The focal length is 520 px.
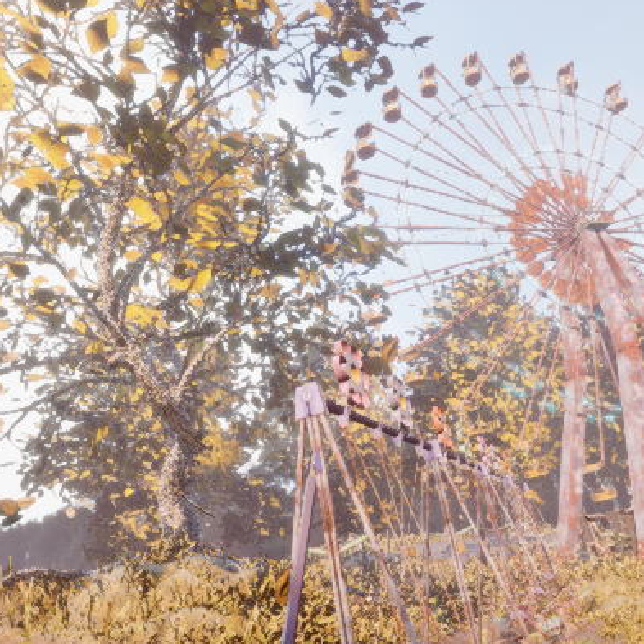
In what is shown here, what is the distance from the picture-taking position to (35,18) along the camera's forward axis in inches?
590

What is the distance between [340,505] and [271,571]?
123 feet

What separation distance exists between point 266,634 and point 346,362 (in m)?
9.86

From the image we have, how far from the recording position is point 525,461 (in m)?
45.4

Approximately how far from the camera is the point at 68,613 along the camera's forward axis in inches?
571

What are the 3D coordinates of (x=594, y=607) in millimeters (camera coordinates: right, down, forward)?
(12775, 13474, 23559)

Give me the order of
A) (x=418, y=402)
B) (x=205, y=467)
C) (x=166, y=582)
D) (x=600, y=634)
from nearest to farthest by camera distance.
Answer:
1. (x=166, y=582)
2. (x=600, y=634)
3. (x=418, y=402)
4. (x=205, y=467)

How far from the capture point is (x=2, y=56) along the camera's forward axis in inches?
757

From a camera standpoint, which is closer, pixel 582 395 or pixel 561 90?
pixel 582 395

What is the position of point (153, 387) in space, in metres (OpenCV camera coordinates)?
(-6.71, 2.69, 20.41)

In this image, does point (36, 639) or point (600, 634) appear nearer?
point (36, 639)

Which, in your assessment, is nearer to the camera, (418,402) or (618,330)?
(618,330)

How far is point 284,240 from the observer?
19.9 meters

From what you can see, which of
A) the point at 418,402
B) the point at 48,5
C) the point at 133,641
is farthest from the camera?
the point at 418,402

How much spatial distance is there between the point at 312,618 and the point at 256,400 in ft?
70.8

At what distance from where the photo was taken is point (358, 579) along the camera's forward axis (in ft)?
151

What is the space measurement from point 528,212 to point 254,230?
105 ft

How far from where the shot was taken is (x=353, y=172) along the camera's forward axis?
45168 millimetres

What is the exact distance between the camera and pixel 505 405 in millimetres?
66461

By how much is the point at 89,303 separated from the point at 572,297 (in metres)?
41.3

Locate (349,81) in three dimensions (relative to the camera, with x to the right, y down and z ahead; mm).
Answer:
(885, -7841, 18603)

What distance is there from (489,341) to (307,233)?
63.8 meters

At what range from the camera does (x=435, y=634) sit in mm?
19994
